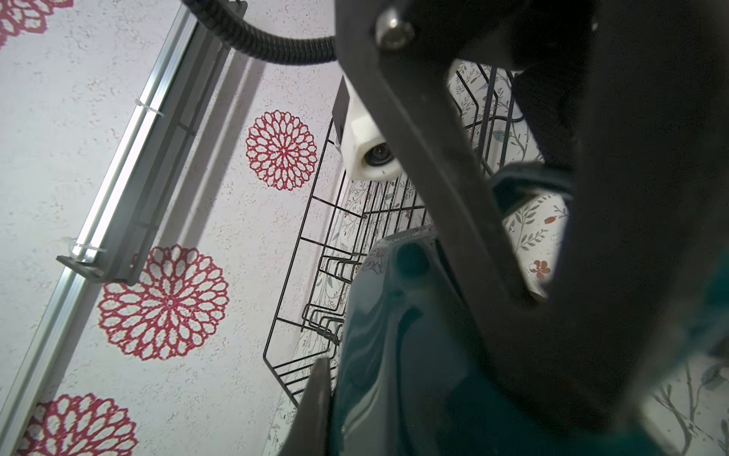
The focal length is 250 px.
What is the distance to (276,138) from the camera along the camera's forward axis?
561 mm

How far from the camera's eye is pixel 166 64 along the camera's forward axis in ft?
1.382

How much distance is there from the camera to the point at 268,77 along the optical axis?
1.792 feet

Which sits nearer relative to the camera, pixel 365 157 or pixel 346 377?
pixel 346 377

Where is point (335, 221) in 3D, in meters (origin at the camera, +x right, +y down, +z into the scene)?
(-0.029, -0.009, 0.618)

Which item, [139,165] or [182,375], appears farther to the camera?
[182,375]

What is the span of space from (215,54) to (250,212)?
264 millimetres

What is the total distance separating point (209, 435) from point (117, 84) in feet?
2.038

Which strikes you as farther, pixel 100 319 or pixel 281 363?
pixel 281 363

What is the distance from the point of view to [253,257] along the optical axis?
1.780 ft

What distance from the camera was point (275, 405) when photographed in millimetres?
572

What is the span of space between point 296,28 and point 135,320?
63.5 cm

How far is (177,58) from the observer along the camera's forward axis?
42.3cm

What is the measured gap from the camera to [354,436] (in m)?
0.058

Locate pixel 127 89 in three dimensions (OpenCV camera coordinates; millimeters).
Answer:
(-362, -212, 420)

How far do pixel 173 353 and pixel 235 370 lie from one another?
121 millimetres

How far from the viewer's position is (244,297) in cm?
53.5

